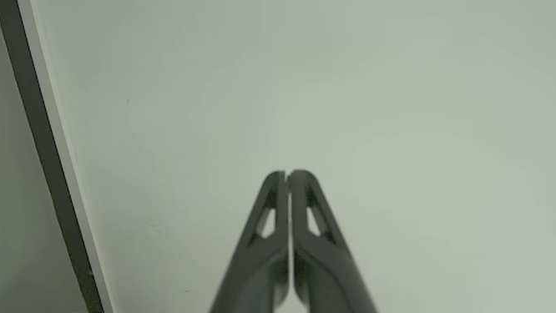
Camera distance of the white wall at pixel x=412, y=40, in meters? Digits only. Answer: 0.658
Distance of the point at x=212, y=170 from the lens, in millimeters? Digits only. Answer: 797
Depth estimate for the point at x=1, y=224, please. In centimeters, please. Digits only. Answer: 70.0
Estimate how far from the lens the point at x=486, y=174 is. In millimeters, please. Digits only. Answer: 770
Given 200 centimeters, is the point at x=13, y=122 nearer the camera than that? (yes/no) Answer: Yes.
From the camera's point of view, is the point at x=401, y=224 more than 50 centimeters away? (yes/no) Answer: Yes.
